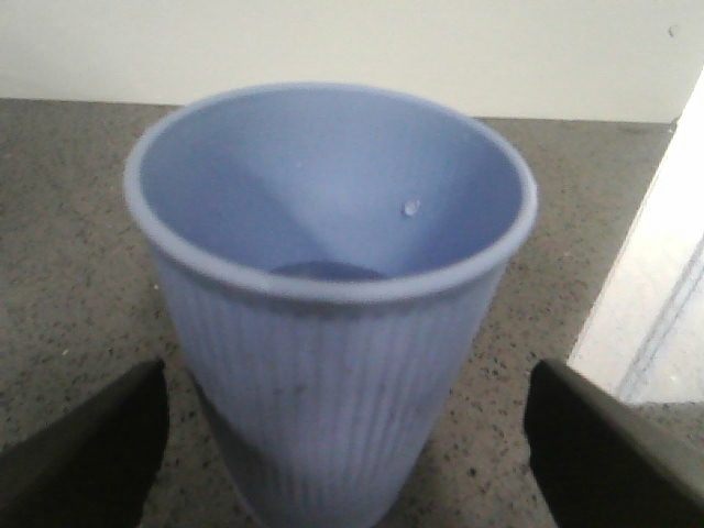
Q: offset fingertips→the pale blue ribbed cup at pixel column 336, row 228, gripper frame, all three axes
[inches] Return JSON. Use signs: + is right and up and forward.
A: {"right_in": -0.2, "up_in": 0.8, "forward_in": 2.2}
